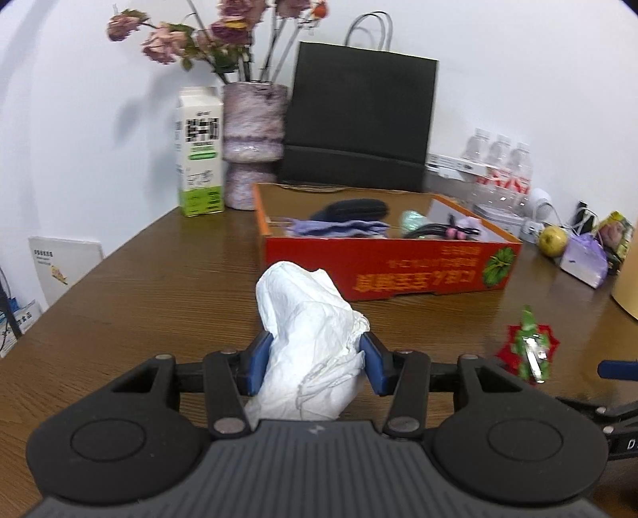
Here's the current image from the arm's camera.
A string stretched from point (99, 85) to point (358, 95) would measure 66.6 cm.
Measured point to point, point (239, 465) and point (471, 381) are 7.0 cm apart.
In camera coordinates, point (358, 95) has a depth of 45.2 cm.
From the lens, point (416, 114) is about 45.3 cm away.
